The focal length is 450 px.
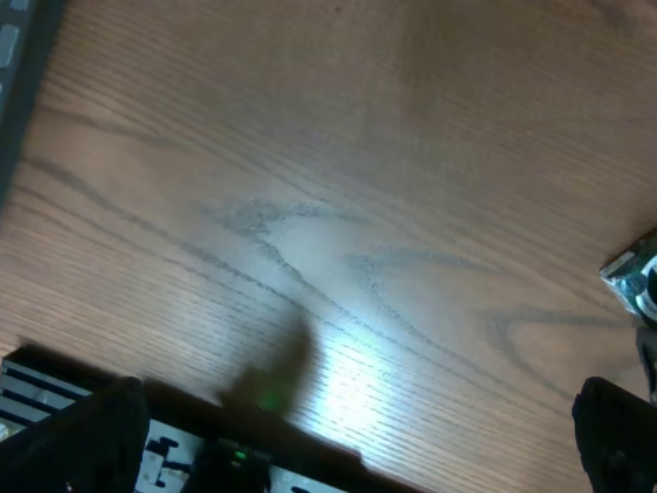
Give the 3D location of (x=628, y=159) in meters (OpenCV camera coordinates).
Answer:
(0.211, -0.061, 0.297)

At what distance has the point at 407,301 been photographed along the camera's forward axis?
33.7cm

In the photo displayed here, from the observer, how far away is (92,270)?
1.178 feet

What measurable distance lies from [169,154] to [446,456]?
0.325 meters

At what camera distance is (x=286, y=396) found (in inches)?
14.35

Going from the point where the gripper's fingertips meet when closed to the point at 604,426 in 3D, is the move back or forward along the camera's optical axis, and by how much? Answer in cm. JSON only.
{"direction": "back", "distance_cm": 1.7}

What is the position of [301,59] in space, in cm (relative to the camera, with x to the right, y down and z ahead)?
(-1.8, -12.9, 30.8)

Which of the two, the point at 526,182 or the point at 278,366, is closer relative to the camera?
the point at 526,182

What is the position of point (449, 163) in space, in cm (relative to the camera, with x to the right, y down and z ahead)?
(8.6, -5.9, 31.2)

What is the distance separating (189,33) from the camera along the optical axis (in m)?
0.313

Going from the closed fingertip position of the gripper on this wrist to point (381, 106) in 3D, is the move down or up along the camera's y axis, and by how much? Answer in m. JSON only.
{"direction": "up", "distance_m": 0.132}

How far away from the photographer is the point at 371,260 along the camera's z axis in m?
0.333

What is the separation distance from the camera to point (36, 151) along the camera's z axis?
13.50 inches

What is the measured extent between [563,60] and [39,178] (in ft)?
1.275

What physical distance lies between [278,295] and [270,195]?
0.253 feet

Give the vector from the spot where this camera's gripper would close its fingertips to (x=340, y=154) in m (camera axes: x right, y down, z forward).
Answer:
(0.004, -0.100, 0.224)

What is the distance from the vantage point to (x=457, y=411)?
1.153 ft

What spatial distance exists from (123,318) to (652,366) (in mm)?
391

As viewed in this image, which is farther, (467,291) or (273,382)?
(273,382)

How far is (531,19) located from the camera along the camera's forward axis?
0.286 m

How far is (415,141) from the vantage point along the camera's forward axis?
0.311 m

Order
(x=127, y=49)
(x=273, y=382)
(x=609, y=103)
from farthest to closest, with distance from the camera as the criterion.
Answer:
(x=273, y=382) > (x=127, y=49) > (x=609, y=103)

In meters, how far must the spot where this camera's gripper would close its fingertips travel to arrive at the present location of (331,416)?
0.289

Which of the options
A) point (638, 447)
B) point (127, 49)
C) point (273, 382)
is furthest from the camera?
point (273, 382)

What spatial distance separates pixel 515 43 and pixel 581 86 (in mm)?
54

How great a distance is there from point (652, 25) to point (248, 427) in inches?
16.54

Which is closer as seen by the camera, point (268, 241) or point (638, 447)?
point (638, 447)
